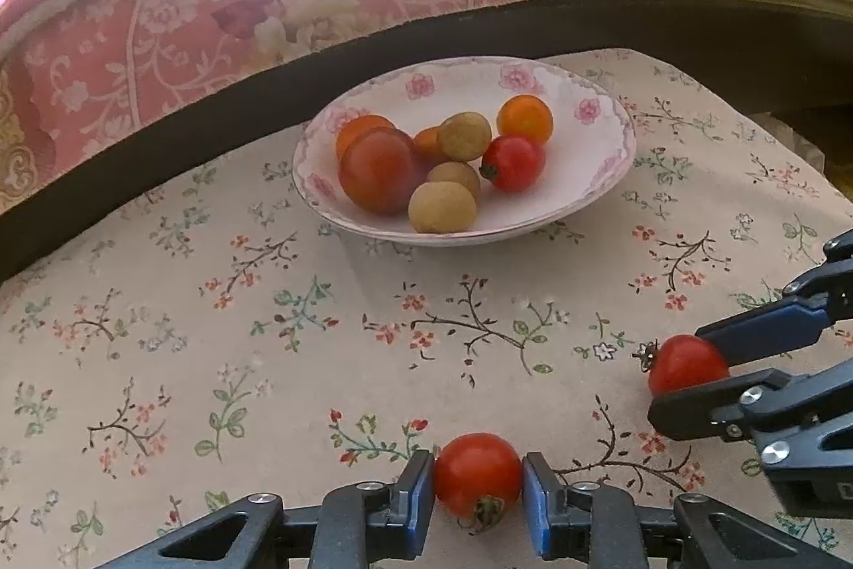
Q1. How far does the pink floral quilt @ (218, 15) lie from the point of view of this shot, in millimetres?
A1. about 234 millimetres

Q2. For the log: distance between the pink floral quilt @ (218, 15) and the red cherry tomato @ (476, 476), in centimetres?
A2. about 32.0 centimetres

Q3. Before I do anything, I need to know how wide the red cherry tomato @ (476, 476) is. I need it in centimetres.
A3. about 2.7 centimetres

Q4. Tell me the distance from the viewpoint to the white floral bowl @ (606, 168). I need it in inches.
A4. about 9.0 inches

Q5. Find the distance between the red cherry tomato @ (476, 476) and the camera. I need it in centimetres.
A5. about 14.0 centimetres

